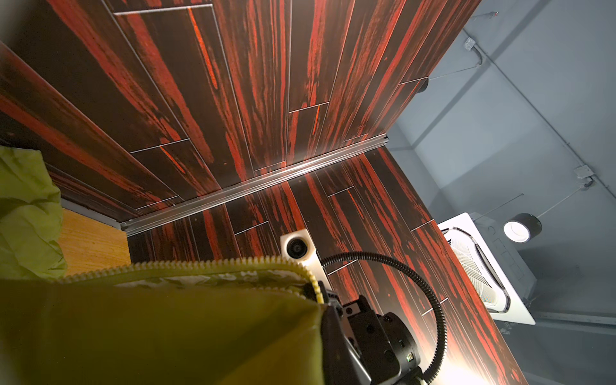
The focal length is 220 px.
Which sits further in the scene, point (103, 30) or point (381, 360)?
point (103, 30)

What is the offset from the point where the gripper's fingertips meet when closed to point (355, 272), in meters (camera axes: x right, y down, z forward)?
(0.123, 0.176, 0.604)

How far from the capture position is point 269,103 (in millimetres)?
474

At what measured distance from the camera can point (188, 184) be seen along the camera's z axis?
23.79 inches

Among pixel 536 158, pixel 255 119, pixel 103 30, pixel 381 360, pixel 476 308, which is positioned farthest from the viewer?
pixel 536 158

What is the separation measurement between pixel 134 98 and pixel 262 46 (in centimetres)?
21.8

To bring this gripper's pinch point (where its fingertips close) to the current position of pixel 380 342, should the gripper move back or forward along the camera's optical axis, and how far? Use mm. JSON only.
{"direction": "forward", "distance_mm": 80}

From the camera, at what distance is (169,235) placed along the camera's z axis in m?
0.662

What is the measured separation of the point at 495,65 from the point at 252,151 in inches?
105.21

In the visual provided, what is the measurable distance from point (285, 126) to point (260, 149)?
0.313ft

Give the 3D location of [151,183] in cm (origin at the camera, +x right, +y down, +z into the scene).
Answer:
(-41.2, -3.0, 53.5)

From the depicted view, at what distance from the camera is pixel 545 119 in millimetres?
1899

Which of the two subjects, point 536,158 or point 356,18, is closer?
point 356,18

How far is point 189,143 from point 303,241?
39.3 centimetres

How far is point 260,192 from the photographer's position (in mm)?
756

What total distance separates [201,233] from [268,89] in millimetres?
473

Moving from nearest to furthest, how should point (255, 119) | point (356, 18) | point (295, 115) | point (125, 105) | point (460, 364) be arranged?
1. point (125, 105)
2. point (356, 18)
3. point (255, 119)
4. point (295, 115)
5. point (460, 364)

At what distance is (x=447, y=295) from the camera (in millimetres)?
709

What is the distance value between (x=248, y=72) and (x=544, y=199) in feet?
9.185

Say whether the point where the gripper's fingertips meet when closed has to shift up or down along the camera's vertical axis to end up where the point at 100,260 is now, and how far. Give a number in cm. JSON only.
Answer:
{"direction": "down", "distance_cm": 8.0}

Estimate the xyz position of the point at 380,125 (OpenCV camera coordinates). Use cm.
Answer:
(23.8, -25.0, 81.7)

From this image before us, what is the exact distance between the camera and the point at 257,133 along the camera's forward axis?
0.546 m

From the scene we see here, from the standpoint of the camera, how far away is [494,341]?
2.217 feet

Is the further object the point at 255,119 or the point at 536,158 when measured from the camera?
the point at 536,158

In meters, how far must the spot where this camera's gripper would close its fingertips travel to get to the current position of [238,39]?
0.385

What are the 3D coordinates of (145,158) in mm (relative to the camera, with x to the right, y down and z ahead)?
(-367, -75, 458)

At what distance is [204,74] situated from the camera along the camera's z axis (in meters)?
0.356
